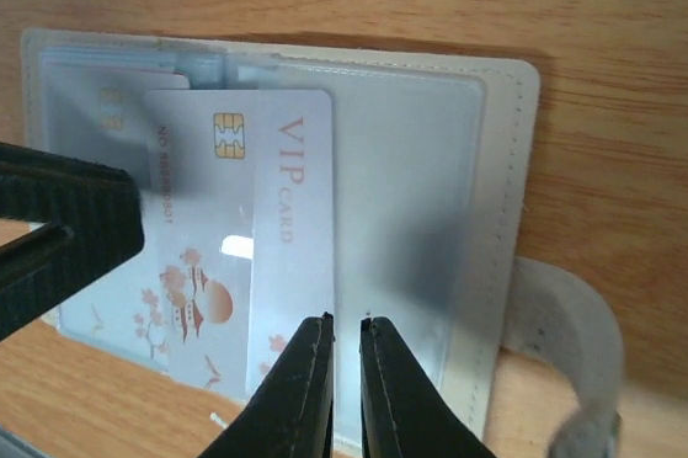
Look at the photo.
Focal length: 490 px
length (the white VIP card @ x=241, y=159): 3.4 inches
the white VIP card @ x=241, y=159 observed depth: 4.8 inches
